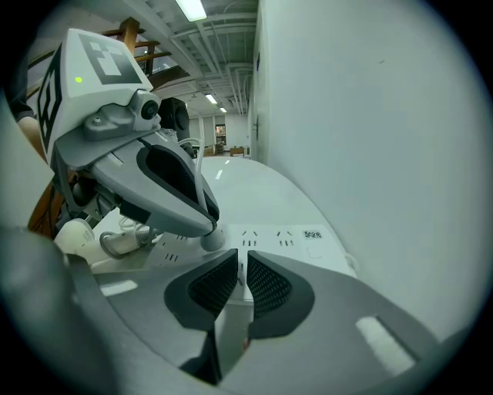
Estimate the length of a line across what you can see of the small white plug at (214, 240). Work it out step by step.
Actual size ≈ 2.9 cm
Edges: (203, 248), (224, 234)
Size in the image = √((224 − 203)² + (248 − 234)²) = 25 px
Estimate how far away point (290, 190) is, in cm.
30.4
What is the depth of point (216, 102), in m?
3.364
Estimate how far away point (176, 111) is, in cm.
167.9
